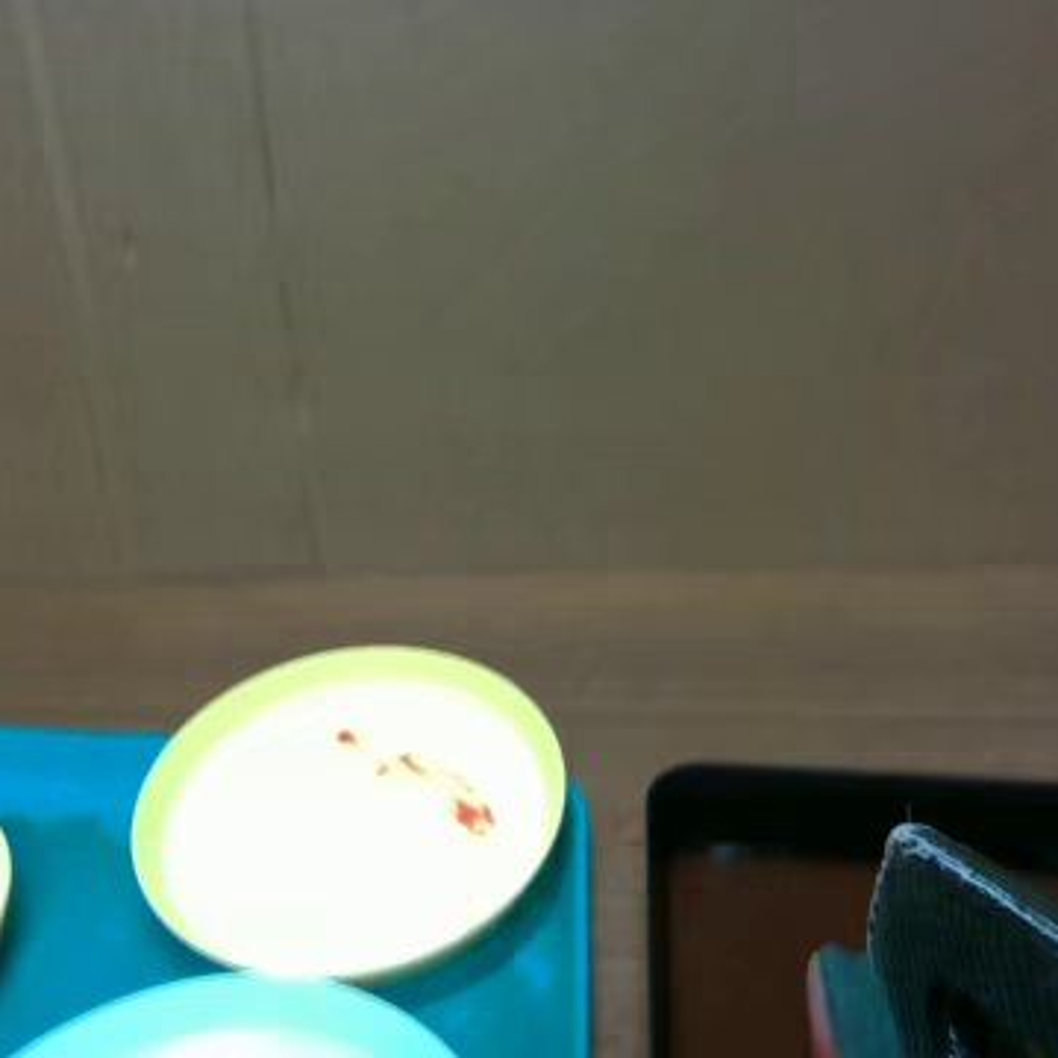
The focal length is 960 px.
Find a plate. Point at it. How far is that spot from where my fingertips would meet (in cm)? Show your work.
Where the fingertips would meet: at (409, 875), depth ≈ 9.5 cm
Plate: at (351, 794), depth ≈ 44.2 cm
Ahead = object depth - fingertip depth = 44.2 - 9.5 = 34.7 cm
Right of the fingertips ≈ -2.8 cm
Down from the fingertips ≈ 9.0 cm
Distance = sqrt(ahead^2 + right^2 + down^2) = sqrt(34.7^2 + (-2.8)^2 + 9.0^2) = 36.0 cm
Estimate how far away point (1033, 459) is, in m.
0.584
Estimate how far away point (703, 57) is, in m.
0.526
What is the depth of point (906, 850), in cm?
8.9
